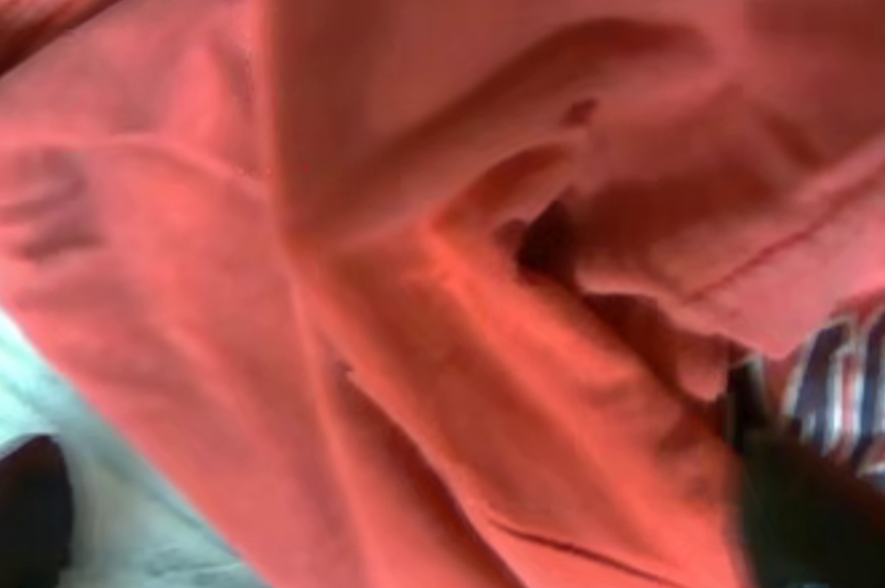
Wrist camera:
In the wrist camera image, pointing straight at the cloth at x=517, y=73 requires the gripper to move up.
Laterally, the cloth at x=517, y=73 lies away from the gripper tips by 0.7 in to the right.
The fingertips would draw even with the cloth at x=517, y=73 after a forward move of 2.6 in.
